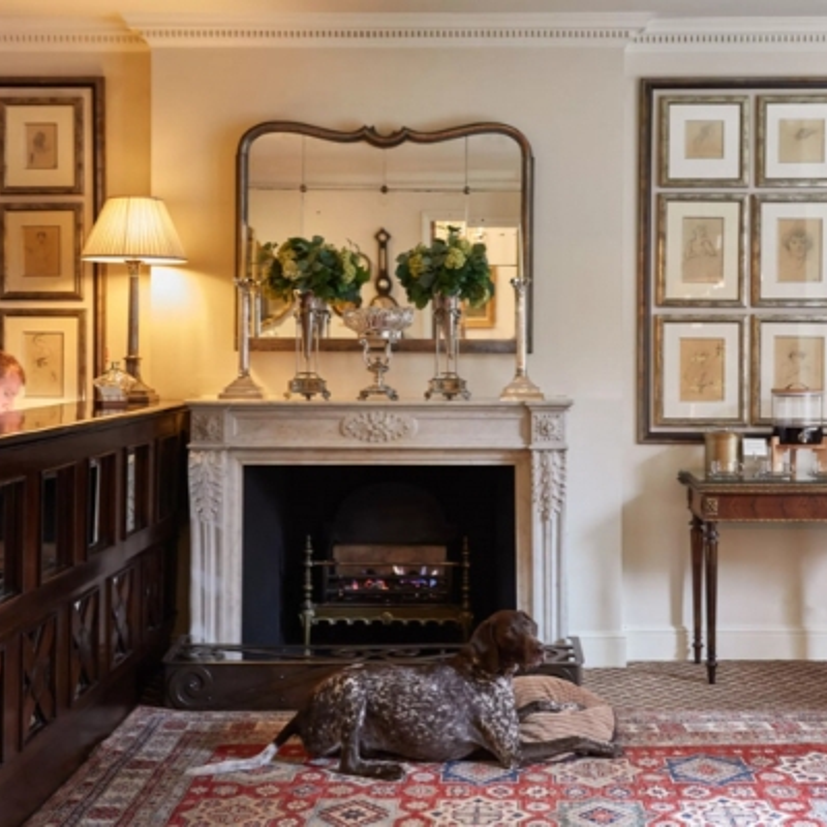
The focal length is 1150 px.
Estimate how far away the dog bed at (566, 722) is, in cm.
382.4
